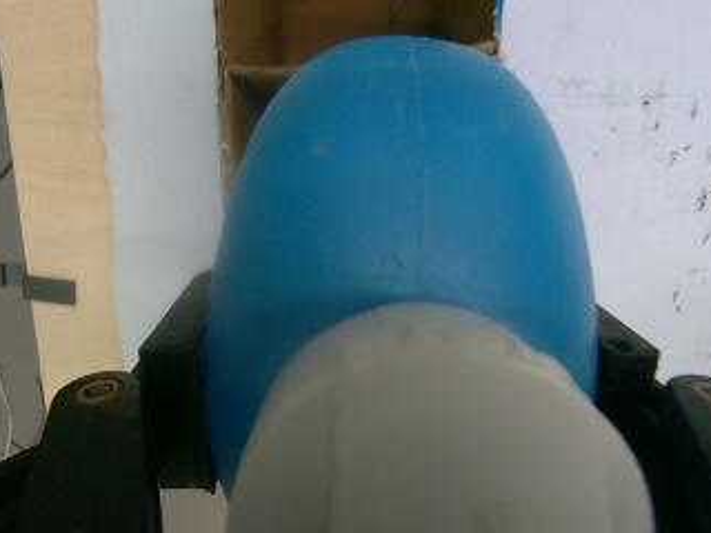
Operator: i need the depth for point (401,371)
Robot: 6.2 centimetres
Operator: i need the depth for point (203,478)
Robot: 8.6 centimetres
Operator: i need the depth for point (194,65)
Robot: 32.3 centimetres
